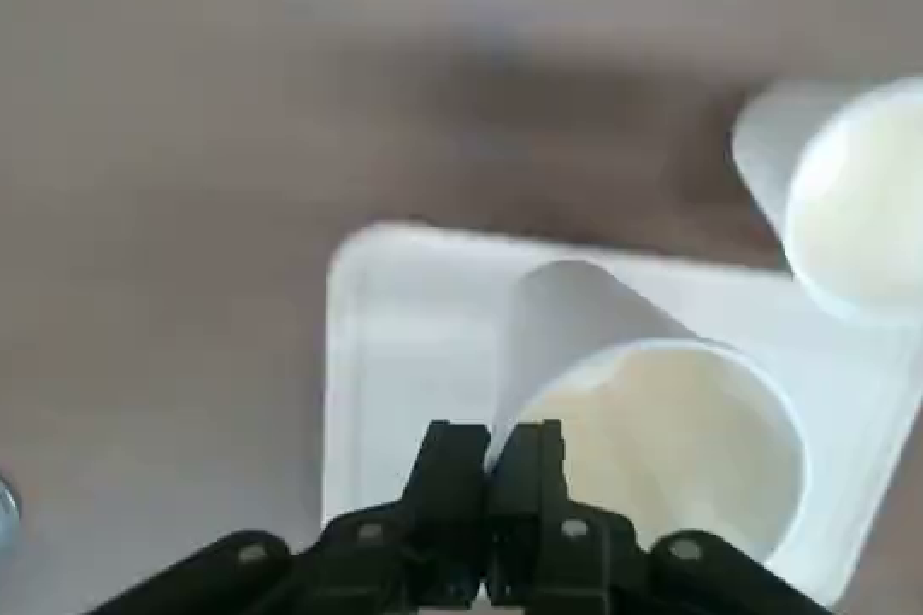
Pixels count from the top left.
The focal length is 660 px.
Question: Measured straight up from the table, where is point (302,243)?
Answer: 0 cm

